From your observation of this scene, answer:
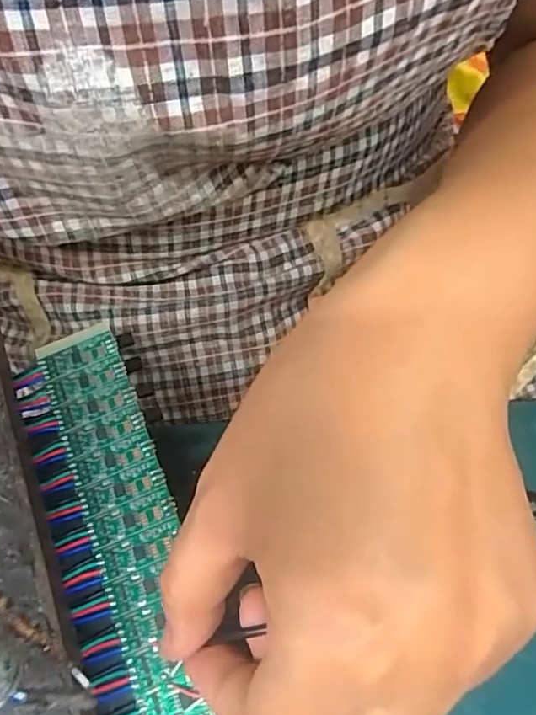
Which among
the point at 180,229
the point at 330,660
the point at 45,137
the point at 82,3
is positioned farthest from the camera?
the point at 180,229

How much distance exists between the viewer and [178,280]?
26.2 centimetres

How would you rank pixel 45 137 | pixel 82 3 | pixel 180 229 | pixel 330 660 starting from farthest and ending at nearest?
1. pixel 180 229
2. pixel 45 137
3. pixel 82 3
4. pixel 330 660

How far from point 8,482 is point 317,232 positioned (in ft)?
0.573

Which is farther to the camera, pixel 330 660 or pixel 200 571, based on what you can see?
pixel 200 571

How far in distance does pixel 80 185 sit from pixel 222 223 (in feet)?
0.247

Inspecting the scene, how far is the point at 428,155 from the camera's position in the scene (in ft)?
0.975

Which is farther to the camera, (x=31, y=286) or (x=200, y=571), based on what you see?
(x=31, y=286)

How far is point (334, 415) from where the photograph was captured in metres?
0.128

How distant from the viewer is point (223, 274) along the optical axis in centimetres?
25.9

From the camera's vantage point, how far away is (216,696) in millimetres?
142

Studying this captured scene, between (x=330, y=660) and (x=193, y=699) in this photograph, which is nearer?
(x=330, y=660)

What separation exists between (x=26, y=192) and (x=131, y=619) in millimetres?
150

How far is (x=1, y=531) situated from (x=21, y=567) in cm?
1.4

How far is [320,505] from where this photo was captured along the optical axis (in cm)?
11.8

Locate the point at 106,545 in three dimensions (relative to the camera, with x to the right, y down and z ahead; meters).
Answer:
(-0.057, 0.066, 0.188)

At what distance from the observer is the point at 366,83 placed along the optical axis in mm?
174

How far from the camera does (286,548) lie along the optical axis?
0.384ft

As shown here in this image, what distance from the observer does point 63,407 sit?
0.214 metres

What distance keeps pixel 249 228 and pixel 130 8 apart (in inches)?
4.69

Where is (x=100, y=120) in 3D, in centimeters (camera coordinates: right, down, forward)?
(-4.6, -6.4, 15.4)

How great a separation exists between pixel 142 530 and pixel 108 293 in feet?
0.385

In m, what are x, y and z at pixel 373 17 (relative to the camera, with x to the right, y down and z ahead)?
(0.026, -0.085, 0.152)
